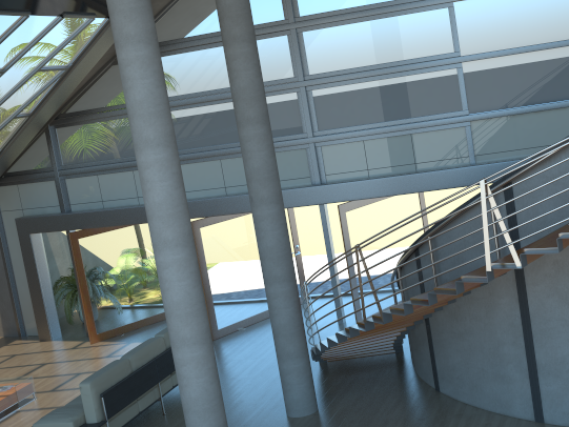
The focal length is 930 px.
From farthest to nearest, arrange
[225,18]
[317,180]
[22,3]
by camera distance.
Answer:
[317,180] → [22,3] → [225,18]

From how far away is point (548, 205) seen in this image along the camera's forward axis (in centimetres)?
891

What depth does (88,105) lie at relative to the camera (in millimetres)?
16270

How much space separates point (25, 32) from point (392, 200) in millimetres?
6111

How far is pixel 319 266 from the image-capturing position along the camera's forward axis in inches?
780

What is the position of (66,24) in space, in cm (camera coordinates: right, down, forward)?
(-298, -261, 1322)

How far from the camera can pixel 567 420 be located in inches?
365

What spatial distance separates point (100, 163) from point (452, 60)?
6.40 meters

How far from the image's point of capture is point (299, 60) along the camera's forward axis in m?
14.4

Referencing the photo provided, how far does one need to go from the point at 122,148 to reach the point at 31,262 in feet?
9.54

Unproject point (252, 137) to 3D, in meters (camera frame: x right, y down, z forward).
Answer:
(-0.35, -0.86, 10.62)

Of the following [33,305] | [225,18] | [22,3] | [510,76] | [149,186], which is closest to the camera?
[149,186]

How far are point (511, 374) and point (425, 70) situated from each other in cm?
567

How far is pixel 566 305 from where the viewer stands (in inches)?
355

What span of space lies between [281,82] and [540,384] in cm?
698

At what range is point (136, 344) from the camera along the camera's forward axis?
52.6ft

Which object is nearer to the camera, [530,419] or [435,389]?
[530,419]

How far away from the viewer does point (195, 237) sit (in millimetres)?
15125

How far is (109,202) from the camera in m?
16.4

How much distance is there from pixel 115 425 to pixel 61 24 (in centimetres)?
552

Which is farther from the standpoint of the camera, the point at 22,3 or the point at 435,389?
the point at 22,3

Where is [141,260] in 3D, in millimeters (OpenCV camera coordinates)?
(-2557, 842, 17213)

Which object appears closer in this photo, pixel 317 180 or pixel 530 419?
pixel 530 419
